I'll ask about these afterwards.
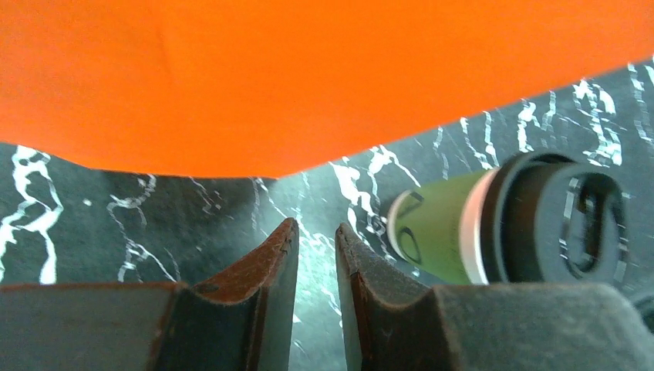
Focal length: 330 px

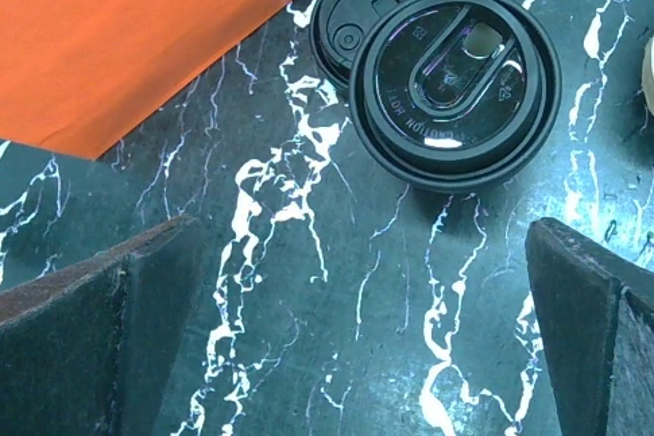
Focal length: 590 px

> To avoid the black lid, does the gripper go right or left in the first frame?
left
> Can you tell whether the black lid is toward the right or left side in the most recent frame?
right
